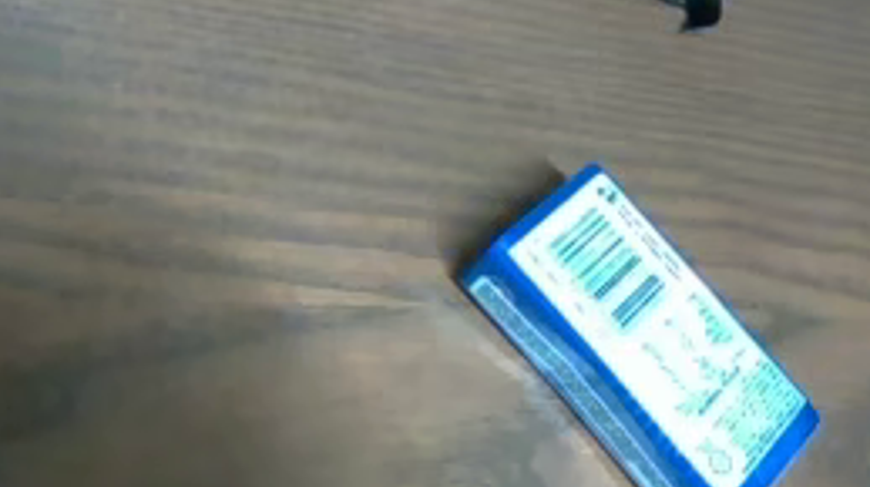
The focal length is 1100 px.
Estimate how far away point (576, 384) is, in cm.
23.1
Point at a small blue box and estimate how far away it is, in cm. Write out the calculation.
Position in the image: (646, 354)
Edge pixels: (579, 414), (712, 296)
Span in the image = sqrt((712 - 579)^2 + (414 - 296)^2) = 178 px
Actual span ≈ 3.9 cm
Distance = focal length * actual span / span in the image = 1100 * 3.9 / 178 = 24.1 cm
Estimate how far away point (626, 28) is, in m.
0.289
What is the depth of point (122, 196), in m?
0.218
